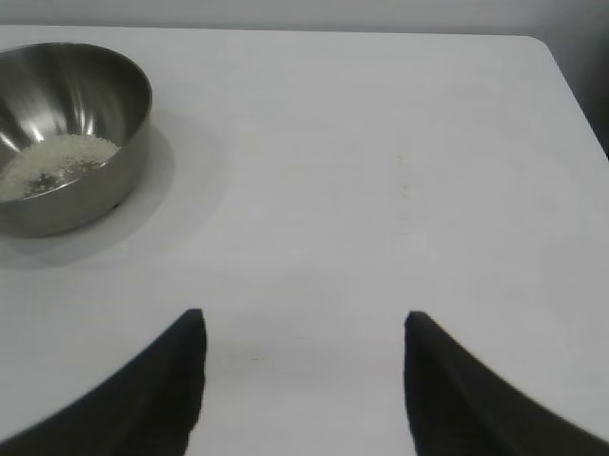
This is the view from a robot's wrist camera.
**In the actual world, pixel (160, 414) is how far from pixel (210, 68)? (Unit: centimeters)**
58.5

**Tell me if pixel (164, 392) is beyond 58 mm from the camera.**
Yes.

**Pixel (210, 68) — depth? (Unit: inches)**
24.4

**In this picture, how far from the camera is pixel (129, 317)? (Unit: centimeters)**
38.7

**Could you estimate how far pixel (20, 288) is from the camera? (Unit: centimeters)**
40.6

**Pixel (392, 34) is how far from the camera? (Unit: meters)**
0.665

